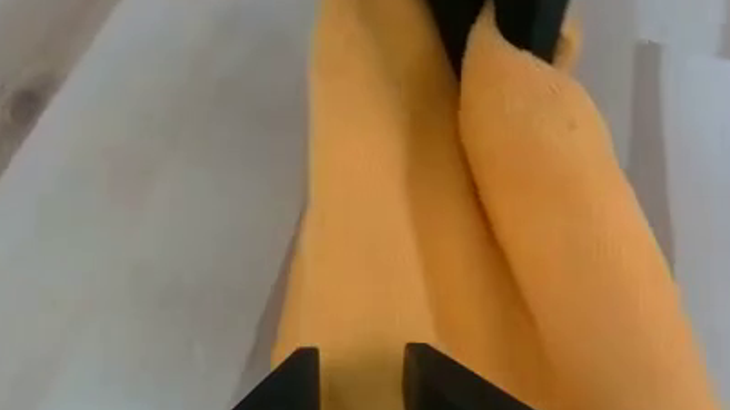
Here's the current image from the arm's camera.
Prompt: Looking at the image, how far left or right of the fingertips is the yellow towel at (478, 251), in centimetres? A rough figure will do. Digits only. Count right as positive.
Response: 3

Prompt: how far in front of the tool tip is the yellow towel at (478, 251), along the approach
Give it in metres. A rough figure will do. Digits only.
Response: 0.03

